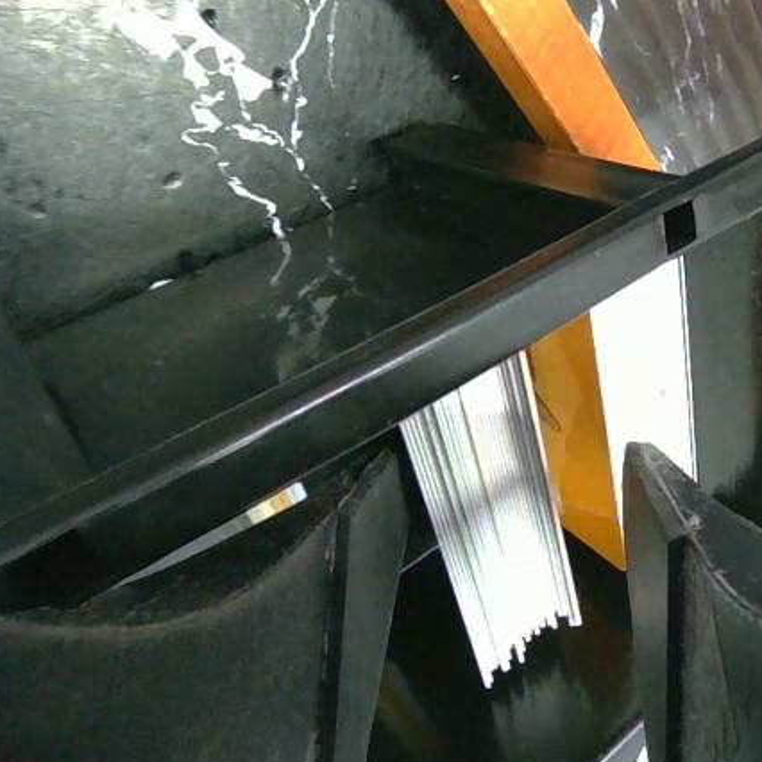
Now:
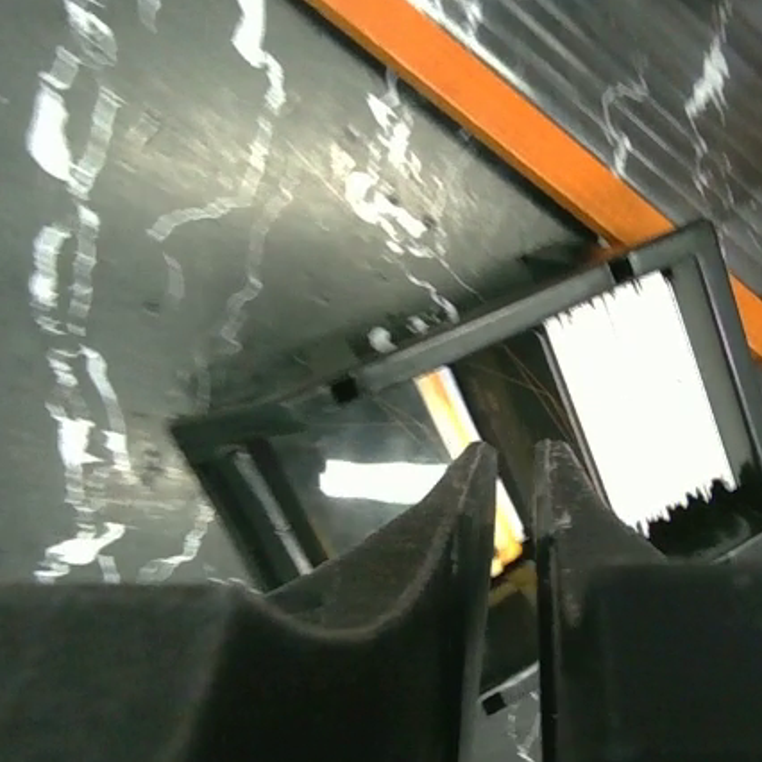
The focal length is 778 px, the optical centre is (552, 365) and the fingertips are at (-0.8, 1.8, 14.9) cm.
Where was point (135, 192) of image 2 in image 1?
out of view
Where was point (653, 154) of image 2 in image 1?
[637, 23]
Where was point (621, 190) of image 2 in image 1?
[591, 64]
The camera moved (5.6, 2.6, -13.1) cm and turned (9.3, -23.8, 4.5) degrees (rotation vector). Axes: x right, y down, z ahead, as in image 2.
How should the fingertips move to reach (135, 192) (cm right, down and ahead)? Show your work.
In image 1: out of view, so can't triangulate
Depth by eye ≈ 25.8 cm
Right of the camera ≈ -14.0 cm
Down from the camera ≈ -5.8 cm
Offset = (right, down, depth) - fingertips = (-14.0, -5.8, 25.8) - (-0.8, 1.8, 14.9) = (-13.2, -7.6, 10.9) cm
Between the fingers? no
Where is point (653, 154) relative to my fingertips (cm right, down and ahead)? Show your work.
In image 1: (637, 23)
Lens distortion: small
Corrected for the turn = (637, 23) rotated by (-9.3, 23.8, -4.5) degrees = (958, 112)
Parallax in x = 958 - 653 = 305 px
Pixels from centre = 958 - 552 = 406 px
Depth = (focal length * move right - pixels from centre * move ahead) / parallax = (778 * 5.6 - 406 * (-13.1)) / 305 = (4356.8 - (-5318.6)) / 305 = 9675.4 / 305 = 31.7 cm
Right of the camera = (x - centre x) * depth / focal length = (653 - 552) * 31.7 / 778 = 4.1 cm
Down from the camera = (y - centre y) * depth / focal length = (154 - 365) * 31.7 / 778 = -8.6 cm
Offset = (right, down, depth) - fingertips = (4.1, -8.6, 31.7) - (-0.8, 1.8, 14.9) = (4.9, -10.4, 16.8) cm
Between the fingers? no
